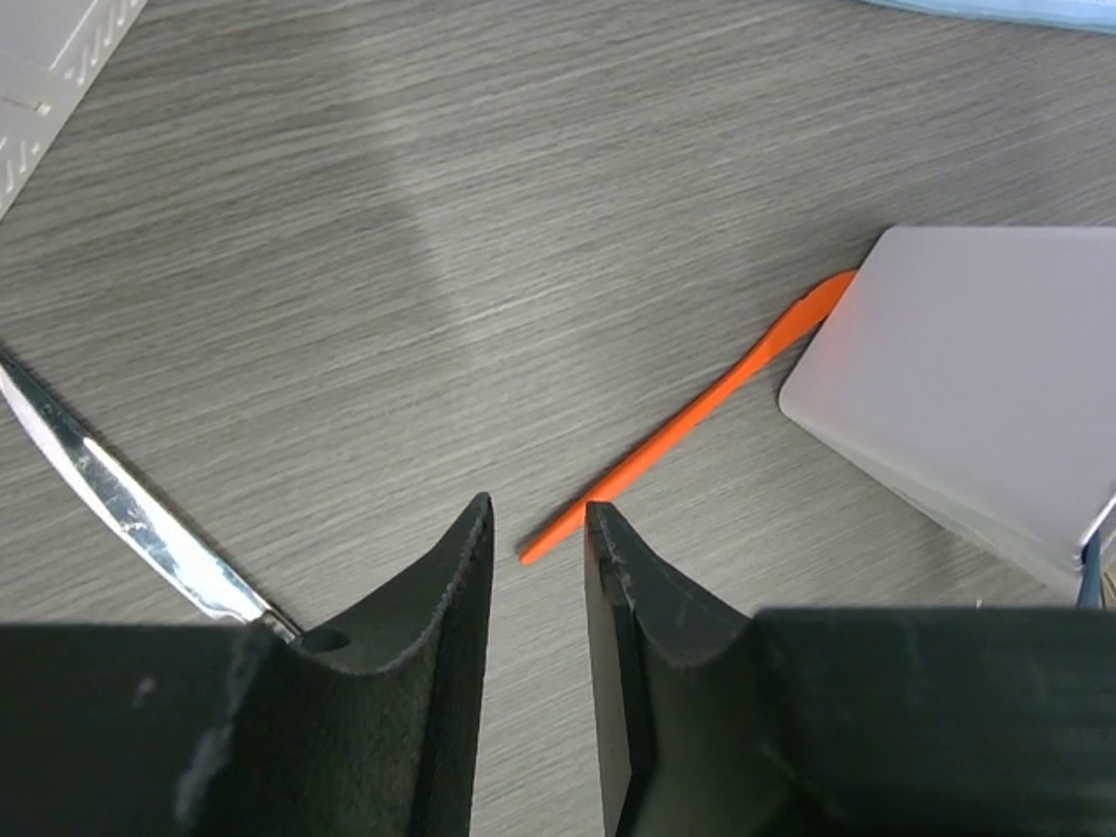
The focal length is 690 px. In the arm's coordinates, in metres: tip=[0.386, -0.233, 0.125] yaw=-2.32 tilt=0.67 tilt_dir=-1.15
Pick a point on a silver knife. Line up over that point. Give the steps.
Silver knife: at (176, 553)
Going straight down, the gripper lands at: (459, 398)
Error right in the image: about -0.099 m
Error up in the image: about -0.047 m
Image right, in the arm's axes = (cos(yaw), sin(yaw)) = (cos(-2.32), sin(-2.32)) = (-0.681, -0.732)
Image up, in the arm's axes = (-sin(yaw), cos(yaw)) = (0.732, -0.681)
Move = error right * image right + error up * image up = -0.099 * (-0.681, -0.732) + (-0.047) * (0.732, -0.681) = (0.033, 0.104) m
Target = tip + move = (0.386, -0.233) + (0.033, 0.104) = (0.419, -0.129) m
Distance to move = sqrt(0.033^2 + 0.104^2) = 0.109 m
Lined up to begin with (within 0.02 m)? 0.109 >= 0.02, so no
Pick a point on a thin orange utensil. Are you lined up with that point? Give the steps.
Thin orange utensil: at (811, 309)
Going straight down, the gripper lands at: (459, 398)
Error right in the image: about 0.145 m
Error up in the image: about 0.027 m
Image right, in the arm's axes = (cos(yaw), sin(yaw)) = (cos(-2.32), sin(-2.32)) = (-0.681, -0.732)
Image up, in the arm's axes = (-sin(yaw), cos(yaw)) = (0.732, -0.681)
Move = error right * image right + error up * image up = 0.145 * (-0.681, -0.732) + 0.027 * (0.732, -0.681) = (-0.079, -0.125) m
Target = tip + move = (0.386, -0.233) + (-0.079, -0.125) = (0.307, -0.358) m
Distance to move = sqrt((-0.079)^2 + (-0.125)^2) = 0.148 m
Lined up (within 0.02 m)? 0.148 >= 0.02, so no
